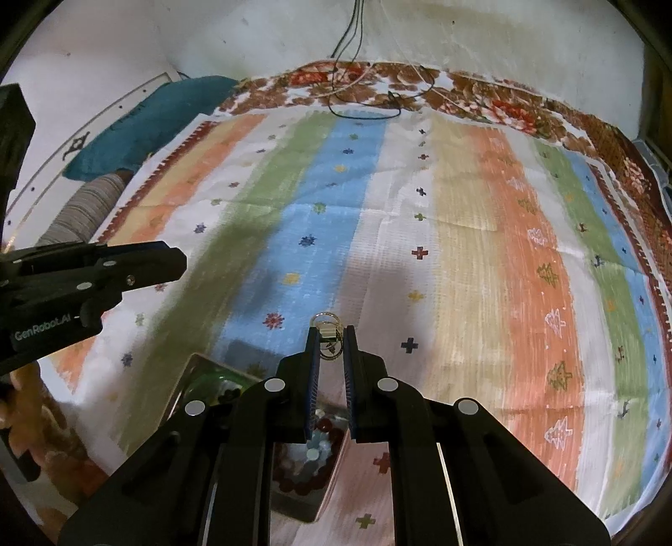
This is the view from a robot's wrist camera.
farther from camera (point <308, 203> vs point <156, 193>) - point <156, 193>
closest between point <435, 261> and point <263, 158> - point <435, 261>
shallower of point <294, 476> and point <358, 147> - point <294, 476>
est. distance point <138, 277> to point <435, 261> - 28.5 centimeters
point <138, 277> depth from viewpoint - 9.8 centimeters
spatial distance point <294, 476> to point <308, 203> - 34.3 centimeters
